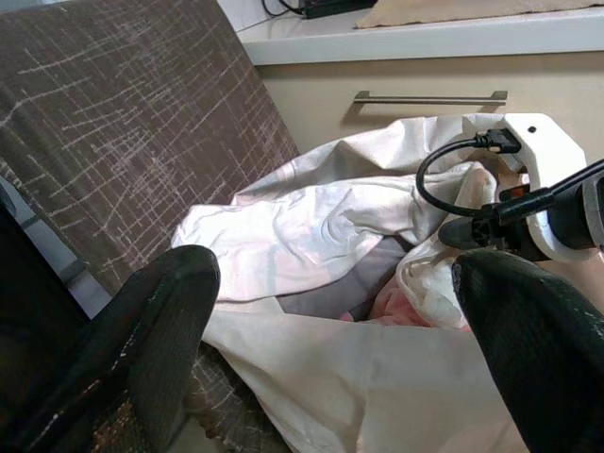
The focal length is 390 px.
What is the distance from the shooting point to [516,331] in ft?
0.24

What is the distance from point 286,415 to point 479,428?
158 millimetres

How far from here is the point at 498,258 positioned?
0.09m

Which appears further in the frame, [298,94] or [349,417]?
[298,94]

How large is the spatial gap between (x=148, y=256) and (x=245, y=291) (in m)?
0.11

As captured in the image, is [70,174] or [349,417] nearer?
[349,417]

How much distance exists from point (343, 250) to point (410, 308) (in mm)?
93

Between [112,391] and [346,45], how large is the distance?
1.778ft

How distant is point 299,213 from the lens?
42.2cm

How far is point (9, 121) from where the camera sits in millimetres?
307

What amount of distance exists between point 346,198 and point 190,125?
0.691 feet

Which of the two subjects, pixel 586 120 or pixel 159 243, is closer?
pixel 159 243

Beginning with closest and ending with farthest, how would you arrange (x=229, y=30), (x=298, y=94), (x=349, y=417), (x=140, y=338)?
(x=140, y=338)
(x=349, y=417)
(x=229, y=30)
(x=298, y=94)

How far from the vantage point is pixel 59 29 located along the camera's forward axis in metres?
0.36

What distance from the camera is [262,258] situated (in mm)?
382

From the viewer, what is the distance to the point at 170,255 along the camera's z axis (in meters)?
0.08

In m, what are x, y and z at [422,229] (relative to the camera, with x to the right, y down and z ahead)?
(0.130, 0.002, 0.423)

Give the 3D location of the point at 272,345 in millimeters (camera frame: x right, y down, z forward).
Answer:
(-25, 88, 286)

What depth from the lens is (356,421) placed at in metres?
0.27

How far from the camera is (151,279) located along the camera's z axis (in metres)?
0.07

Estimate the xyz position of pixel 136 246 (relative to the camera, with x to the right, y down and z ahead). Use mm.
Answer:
(-167, 19, 376)

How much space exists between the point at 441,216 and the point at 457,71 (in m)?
0.21

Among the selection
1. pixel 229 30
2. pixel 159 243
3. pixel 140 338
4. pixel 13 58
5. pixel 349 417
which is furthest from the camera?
pixel 229 30
